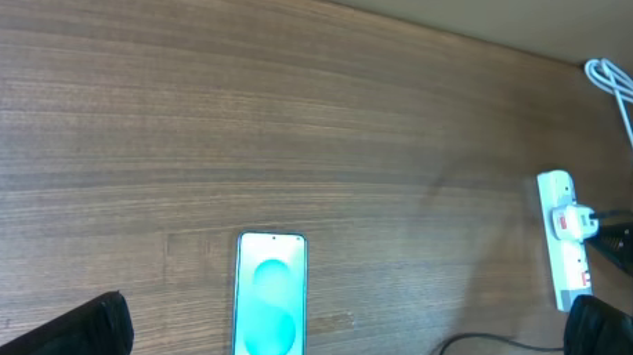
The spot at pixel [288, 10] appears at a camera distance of 0.531 m.
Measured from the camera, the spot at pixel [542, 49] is 0.718 m away.
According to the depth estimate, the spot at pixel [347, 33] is 0.563 m from the camera.
